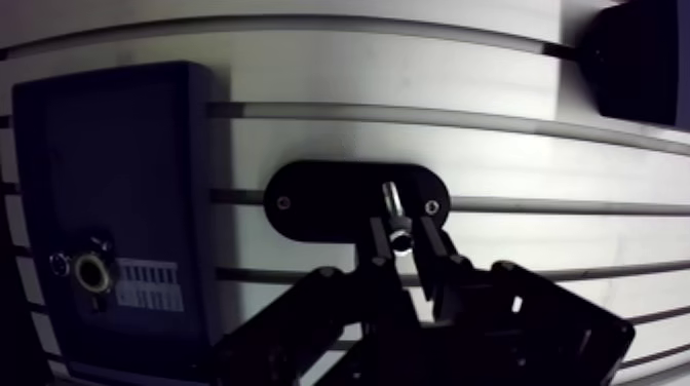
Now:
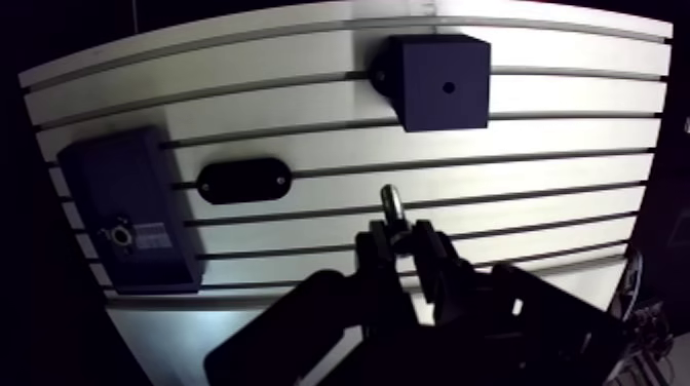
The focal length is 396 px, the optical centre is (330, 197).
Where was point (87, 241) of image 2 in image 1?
[31, 273]
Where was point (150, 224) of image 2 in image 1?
[151, 262]
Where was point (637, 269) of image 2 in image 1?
out of view
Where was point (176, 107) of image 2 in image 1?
[252, 38]
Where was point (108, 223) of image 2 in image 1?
[72, 245]
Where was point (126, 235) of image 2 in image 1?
[101, 274]
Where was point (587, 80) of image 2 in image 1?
out of view
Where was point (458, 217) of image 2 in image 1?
[632, 292]
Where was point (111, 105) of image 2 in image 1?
[135, 22]
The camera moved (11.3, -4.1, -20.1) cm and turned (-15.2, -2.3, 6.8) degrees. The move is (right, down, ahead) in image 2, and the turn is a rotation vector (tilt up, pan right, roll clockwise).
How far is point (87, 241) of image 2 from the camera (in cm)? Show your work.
In image 1: (31, 273)
Lens distortion: too large to triangulate
Depth ≈ 46.2 cm
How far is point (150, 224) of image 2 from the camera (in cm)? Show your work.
In image 1: (151, 262)
Lens distortion: too large to triangulate
Depth ≈ 44.0 cm
